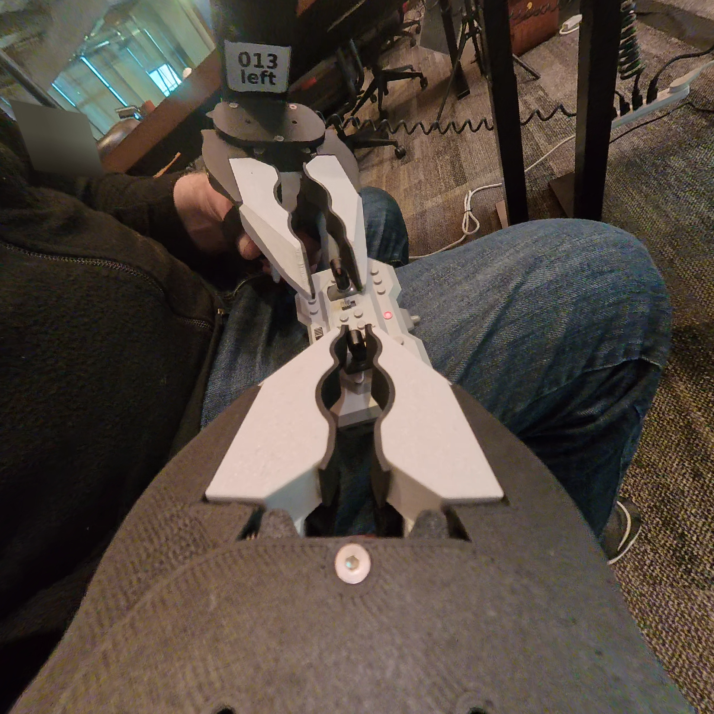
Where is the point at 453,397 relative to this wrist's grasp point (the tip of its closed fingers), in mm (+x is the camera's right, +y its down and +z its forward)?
(29, 27, -62)

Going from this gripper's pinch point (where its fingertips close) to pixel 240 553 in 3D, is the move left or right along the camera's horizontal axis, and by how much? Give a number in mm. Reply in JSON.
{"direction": "left", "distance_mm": 20}

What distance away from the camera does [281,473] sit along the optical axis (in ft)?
0.222

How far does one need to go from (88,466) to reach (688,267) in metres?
1.165

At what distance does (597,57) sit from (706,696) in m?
1.127

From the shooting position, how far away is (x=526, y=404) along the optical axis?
0.185 metres

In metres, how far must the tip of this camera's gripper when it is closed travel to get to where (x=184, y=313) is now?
0.152

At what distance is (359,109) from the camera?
282.2cm

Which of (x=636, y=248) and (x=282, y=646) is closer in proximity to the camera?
(x=282, y=646)

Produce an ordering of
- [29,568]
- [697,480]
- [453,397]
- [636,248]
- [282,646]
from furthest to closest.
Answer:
[697,480] → [636,248] → [29,568] → [453,397] → [282,646]

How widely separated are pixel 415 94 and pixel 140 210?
115.66 inches

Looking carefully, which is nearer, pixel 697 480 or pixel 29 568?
pixel 29 568

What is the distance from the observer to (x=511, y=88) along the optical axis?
671 millimetres

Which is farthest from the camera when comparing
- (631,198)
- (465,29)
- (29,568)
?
(465,29)

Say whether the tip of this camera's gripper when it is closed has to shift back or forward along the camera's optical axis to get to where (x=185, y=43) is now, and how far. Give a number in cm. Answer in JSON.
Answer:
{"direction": "forward", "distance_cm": 416.9}

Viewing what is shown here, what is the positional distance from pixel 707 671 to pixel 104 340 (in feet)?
2.817

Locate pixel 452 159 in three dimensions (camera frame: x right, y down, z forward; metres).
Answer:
(0.505, -1.046, 1.586)

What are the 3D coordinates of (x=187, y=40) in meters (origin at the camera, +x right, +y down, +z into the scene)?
(-2.419, -4.531, 4.287)

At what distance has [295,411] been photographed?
0.277 feet

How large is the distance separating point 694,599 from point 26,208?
0.931 metres

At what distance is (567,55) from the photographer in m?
1.576

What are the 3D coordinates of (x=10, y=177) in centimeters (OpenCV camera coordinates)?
(-20.1, -10.5, 17.4)

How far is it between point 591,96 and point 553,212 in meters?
0.426

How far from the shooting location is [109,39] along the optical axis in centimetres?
414.7

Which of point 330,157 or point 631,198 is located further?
point 631,198

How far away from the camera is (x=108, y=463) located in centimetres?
15.1

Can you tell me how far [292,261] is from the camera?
156mm
